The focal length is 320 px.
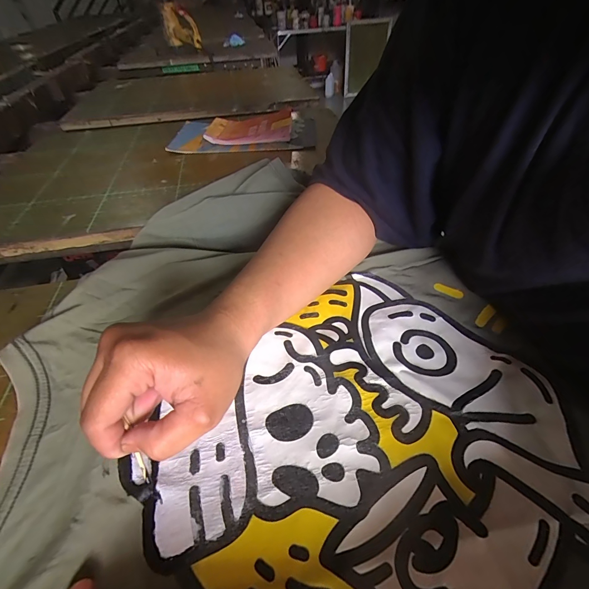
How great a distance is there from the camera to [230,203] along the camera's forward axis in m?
0.40

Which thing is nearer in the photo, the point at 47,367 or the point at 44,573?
the point at 44,573

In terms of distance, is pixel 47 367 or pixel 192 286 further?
pixel 192 286

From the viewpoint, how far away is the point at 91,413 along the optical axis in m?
0.16

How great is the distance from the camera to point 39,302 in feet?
1.03

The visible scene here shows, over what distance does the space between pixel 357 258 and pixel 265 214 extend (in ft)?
0.46

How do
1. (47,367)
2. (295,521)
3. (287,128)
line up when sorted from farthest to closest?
1. (287,128)
2. (47,367)
3. (295,521)

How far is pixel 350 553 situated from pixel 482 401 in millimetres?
127

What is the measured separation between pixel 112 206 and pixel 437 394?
1.484 feet

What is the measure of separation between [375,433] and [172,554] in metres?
0.13

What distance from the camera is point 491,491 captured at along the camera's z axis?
18.1 centimetres

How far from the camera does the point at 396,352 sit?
25.2 centimetres

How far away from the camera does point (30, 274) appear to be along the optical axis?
0.48m

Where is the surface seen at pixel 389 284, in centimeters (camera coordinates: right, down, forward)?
(9.0, -0.9, 30.6)

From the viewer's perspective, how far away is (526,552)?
16.3 cm

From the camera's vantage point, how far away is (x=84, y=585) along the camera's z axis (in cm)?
15.8

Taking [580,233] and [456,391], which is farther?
[456,391]

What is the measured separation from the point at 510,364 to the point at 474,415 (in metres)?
0.06

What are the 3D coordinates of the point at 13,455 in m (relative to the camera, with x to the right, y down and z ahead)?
(-0.180, 0.103, 0.208)

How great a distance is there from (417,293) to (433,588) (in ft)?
0.67

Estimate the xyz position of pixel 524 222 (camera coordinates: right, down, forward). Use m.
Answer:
(0.130, -0.041, 0.184)

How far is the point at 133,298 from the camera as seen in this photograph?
12.12 inches

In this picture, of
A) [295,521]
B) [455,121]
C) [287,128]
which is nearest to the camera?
[295,521]
